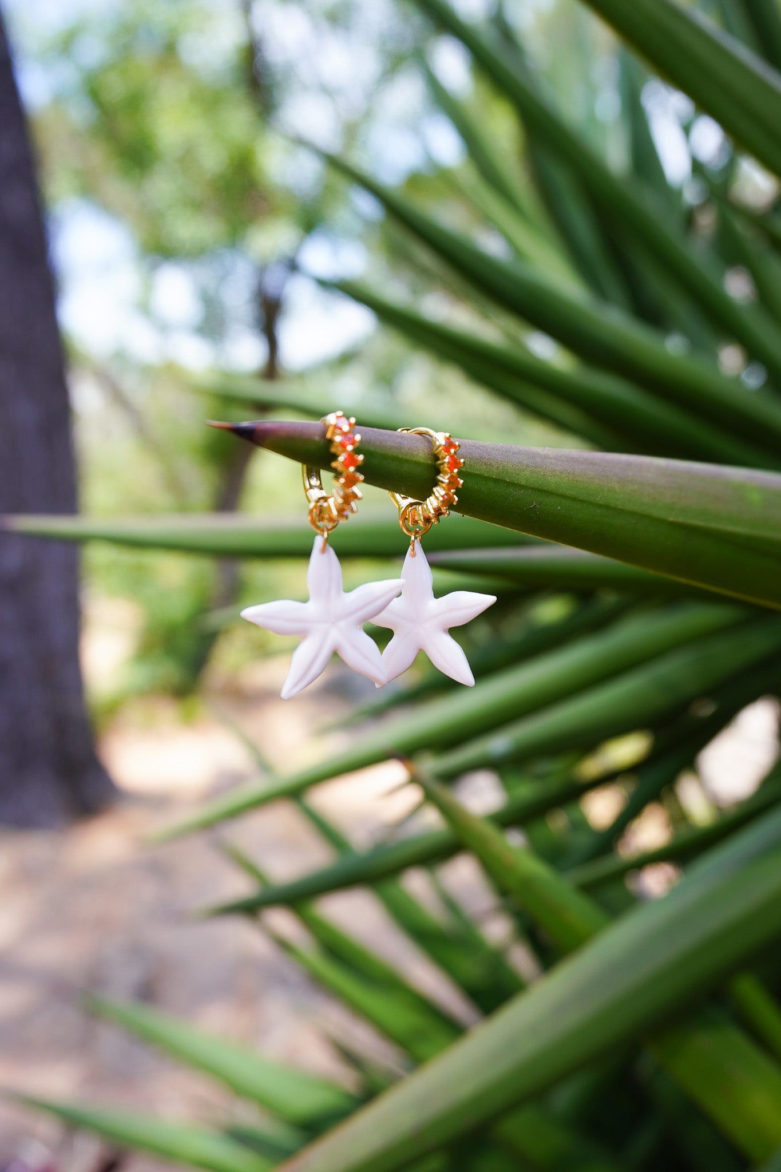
(1) How wide do my fingers need to spread to hold the earring at <325, 578>? [meters] Number only.
Solution: 0.023
(2) what length is the earring at <325, 578>
[meters] Number only.
Solution: 0.040
(3) What would the gold hoop at <343, 477> measure tip to tip? [meters] Number only.
Solution: 0.019
